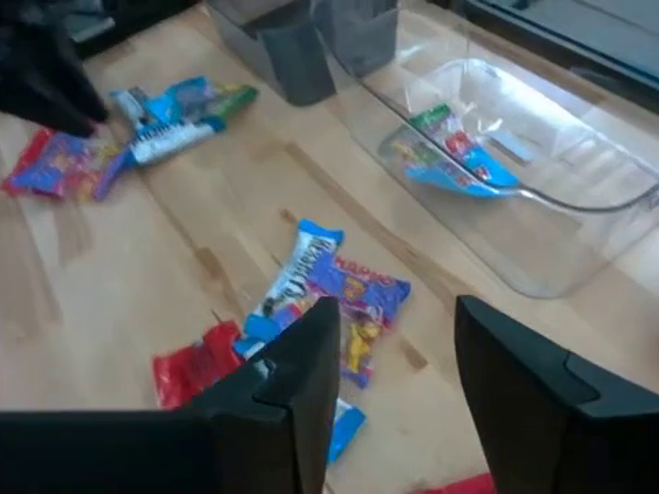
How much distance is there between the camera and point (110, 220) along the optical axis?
15.05 inches

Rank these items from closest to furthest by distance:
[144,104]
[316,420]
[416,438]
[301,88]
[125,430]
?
[125,430] < [316,420] < [416,438] < [301,88] < [144,104]

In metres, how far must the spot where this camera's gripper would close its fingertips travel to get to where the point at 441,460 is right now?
0.16

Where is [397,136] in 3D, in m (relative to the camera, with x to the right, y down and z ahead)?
(0.052, -0.084, 0.335)

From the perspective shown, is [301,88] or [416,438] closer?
[416,438]

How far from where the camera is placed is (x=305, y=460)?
0.07 metres

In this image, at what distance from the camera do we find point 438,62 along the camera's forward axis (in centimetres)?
41.4

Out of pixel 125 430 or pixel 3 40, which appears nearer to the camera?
pixel 125 430

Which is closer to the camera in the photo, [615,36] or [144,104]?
[615,36]

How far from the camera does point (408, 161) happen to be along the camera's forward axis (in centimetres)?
33.6

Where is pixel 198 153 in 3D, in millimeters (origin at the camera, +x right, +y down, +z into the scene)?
(-116, -84, 407)

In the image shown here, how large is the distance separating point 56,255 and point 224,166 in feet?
0.49

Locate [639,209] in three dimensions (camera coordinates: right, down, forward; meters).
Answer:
(0.130, -0.016, 0.176)

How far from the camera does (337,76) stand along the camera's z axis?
0.35 metres

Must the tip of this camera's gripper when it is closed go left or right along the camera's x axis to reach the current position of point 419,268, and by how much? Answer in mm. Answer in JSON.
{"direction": "right", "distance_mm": 41}

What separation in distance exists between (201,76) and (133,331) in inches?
11.16

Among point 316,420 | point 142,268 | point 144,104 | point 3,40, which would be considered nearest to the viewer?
point 316,420

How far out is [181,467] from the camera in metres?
0.04

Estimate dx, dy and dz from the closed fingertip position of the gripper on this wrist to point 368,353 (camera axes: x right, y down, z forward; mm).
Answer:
(4, 45, 155)

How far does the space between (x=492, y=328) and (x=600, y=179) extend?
0.29 m

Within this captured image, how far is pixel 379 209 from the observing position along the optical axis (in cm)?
33.2

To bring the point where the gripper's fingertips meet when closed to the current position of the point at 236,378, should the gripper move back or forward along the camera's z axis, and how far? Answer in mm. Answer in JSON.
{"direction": "back", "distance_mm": 41}

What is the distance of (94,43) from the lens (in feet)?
1.75

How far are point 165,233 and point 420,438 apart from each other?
243 mm

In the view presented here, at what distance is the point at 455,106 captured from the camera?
0.38 meters

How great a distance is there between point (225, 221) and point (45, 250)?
0.15m

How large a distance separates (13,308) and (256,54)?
287 millimetres
